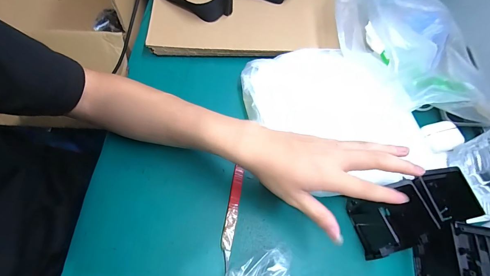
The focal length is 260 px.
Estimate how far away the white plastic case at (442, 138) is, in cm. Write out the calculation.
Opposite edges: (426, 143), (459, 129)
Physical size ≈ 5.4 cm
Apparent size = √((459 − 426)² + (143 − 129)²) = 36 px
Depth = focal length × physical size / apparent size = 260 × 5.4 / 36 = 39.0 cm
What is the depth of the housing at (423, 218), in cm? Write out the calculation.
Opposite edges: (354, 230), (472, 189)
Physical size ≈ 15.2 cm
Apparent size = √((472 − 354)² + (230 − 189)²) = 125 px
Depth = focal length × physical size / apparent size = 260 × 15.2 / 125 = 31.6 cm
